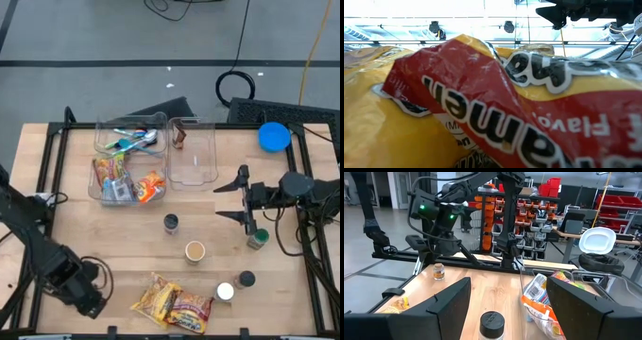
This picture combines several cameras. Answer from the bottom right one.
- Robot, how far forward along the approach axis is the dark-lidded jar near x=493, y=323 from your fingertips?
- Approximately 108mm.
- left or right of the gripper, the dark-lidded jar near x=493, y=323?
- Left.
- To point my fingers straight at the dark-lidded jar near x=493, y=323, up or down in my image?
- Down.
